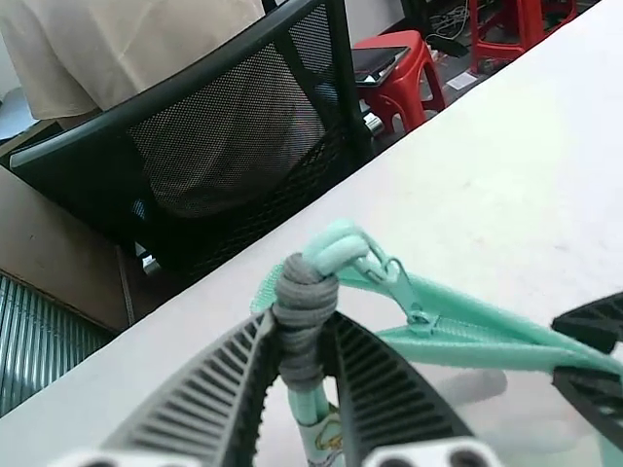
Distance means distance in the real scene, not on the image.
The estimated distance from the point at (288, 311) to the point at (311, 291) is 9mm.
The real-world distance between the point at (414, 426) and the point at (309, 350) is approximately 46mm.
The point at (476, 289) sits 381mm from the camera.
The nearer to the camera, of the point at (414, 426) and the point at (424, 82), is the point at (414, 426).
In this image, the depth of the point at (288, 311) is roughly 119mm.
